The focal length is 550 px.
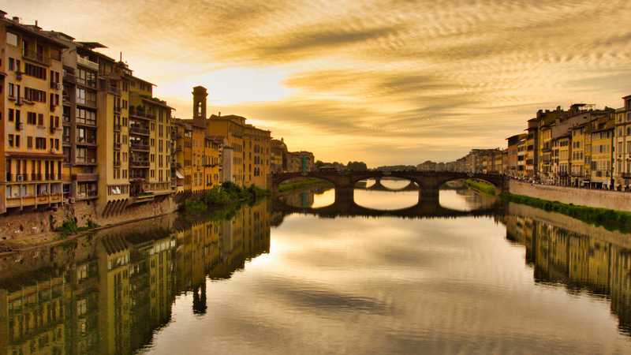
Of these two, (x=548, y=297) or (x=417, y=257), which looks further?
(x=417, y=257)

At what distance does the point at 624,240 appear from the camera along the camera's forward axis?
47.8m

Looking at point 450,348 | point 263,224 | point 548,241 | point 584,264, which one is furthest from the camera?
point 263,224

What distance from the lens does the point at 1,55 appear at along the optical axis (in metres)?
36.8

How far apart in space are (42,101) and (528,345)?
37.1 metres

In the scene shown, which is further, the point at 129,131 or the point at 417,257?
the point at 129,131

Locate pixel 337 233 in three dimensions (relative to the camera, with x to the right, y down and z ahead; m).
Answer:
(2.42, 5.98, 59.22)

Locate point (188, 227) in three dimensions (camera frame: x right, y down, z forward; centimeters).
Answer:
(-1313, 516, 5681)

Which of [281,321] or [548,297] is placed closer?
[281,321]

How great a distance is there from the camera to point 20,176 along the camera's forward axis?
38719 mm

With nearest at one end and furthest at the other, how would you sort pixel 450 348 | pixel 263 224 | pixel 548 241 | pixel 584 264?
pixel 450 348 → pixel 584 264 → pixel 548 241 → pixel 263 224

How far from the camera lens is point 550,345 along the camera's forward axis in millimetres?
21969

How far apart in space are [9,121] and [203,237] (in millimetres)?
19674

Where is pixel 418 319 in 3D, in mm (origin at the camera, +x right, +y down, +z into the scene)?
(4816, 6625, 25781)

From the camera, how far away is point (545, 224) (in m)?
63.4

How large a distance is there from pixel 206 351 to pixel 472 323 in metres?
11.9

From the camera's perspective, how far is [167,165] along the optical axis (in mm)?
65312

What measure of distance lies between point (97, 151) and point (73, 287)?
2279 centimetres

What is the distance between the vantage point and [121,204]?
53656 millimetres

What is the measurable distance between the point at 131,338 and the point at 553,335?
1768cm

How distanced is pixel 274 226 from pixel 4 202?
3235 cm

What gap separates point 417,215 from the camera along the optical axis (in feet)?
262

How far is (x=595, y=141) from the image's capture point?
76750 mm
